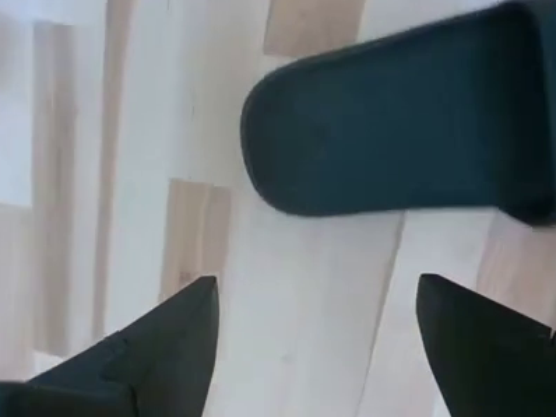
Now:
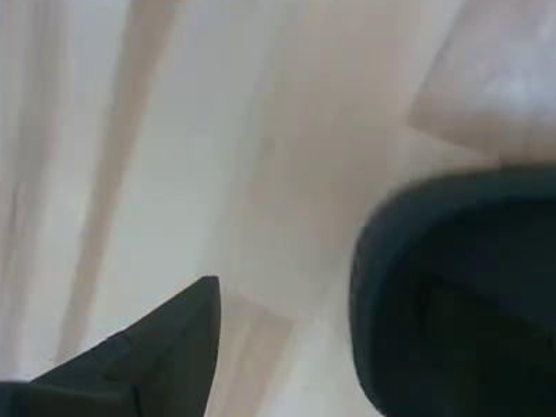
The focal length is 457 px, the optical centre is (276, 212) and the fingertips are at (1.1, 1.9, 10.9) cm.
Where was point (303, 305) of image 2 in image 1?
[233, 176]
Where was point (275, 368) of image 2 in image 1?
[228, 223]
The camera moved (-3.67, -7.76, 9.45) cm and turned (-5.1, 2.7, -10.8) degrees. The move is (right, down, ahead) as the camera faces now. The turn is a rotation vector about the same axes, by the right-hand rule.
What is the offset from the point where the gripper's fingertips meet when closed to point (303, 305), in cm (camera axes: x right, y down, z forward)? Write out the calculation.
Same point in image 1: (233, 176)
Lens distortion: small
Corrected for the turn = (233, 176) rotated by (5.1, -2.7, 10.8) degrees = (222, 125)
Disparity in y = 125 - 305 = -180 px
Pixels from centre = 125 - 212 = -87 px
Depth = (focal length · move down - pixels from centre · move ahead) / disparity = (457 · (-7.76) - (-87) · 9.45) / (-180) = (-3546.32 - (-822.15)) / (-180) = -2724.17 / (-180) = 15.1 cm
Right of the camera = (x - centre x) · depth / focal length = (303 - 276) · 15.1 / 457 = 0.9 cm
Down from the camera = (y - centre y) · depth / focal length = (305 - 212) · 15.1 / 457 = 3.1 cm
From the fingertips = (right, down, depth) - fingertips = (0.9, 3.1, 15.1) - (1.1, 1.9, 10.9) = (-0.2, 1.2, 4.2) cm
Is that point where the fingertips would close? no
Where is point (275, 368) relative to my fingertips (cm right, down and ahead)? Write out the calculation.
Same point in image 1: (228, 223)
Lens distortion: small
Corrected for the turn = (228, 223) rotated by (5.1, -2.7, 10.8) degrees = (209, 171)
Disparity in y = 171 - 368 = -197 px
Pixels from centre = 171 - 212 = -41 px
Depth = (focal length · move down - pixels from centre · move ahead) / disparity = (457 · (-7.76) - (-41) · 9.45) / (-197) = (-3546.32 - (-387.45)) / (-197) = -3158.87 / (-197) = 16.0 cm
Right of the camera = (x - centre x) · depth / focal length = (275 - 276) · 16.0 / 457 = 0.0 cm
Down from the camera = (y - centre y) · depth / focal length = (368 - 212) · 16.0 / 457 = 5.5 cm
From the fingertips = (right, down, depth) - fingertips = (0.0, 5.5, 16.0) - (1.1, 1.9, 10.9) = (-1.1, 3.6, 5.1) cm
Is that point where the fingertips would close? no
